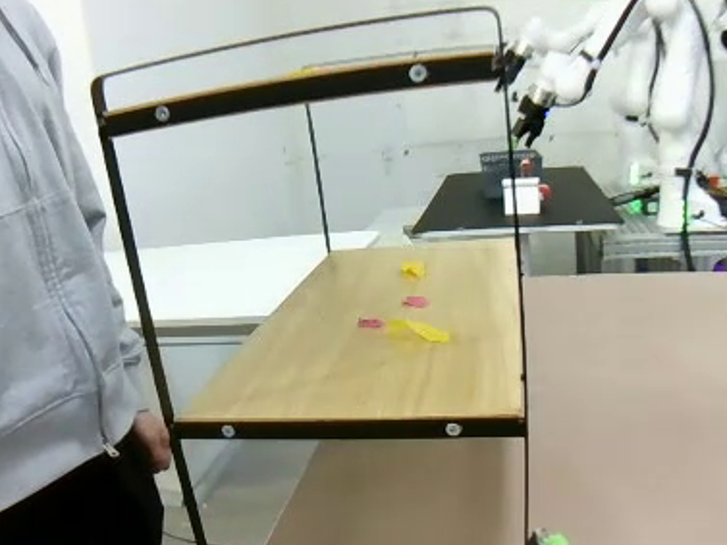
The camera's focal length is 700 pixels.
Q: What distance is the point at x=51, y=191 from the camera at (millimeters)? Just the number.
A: 620
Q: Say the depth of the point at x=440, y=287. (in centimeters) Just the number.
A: 56.8
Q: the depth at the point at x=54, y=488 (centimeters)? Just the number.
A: 60.8
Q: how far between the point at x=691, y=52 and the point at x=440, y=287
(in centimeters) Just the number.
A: 161.3
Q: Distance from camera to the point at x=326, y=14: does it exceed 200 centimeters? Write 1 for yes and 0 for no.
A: 1
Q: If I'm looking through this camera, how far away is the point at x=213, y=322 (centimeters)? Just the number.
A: 112.9
